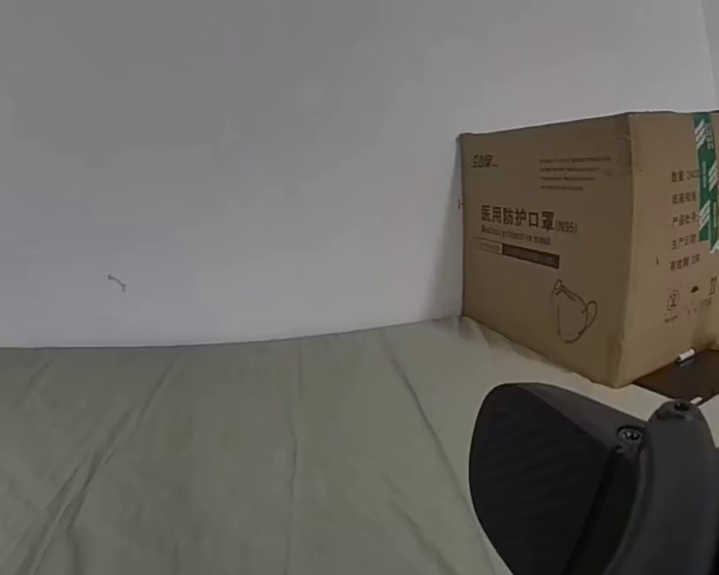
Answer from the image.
How far away from the viewer does the spot at pixel (88,205) sit, in centimetres? Reply in plain English. Depth: 106.4 cm.
Check if the spot at pixel (57,266) is closer to camera than the spot at pixel (131,524). no
In the actual world, the spot at pixel (339,413) is how far from the spot at pixel (57,266), in centimetres? Reply in plain English. I get 75.4 cm.
Range to the spot at pixel (339,413), in centimetres? Reply in plain English. Somewhere near 89.2 cm.
What's the camera's distance to the spot at pixel (482,21), in centimetres? Reply in plain English. Maybe 133.2 cm.
How much is the distance from the spot at pixel (131,524) to the spot at pixel (88,205), in centimetres? Reply in plain English. Close to 81.0 cm.
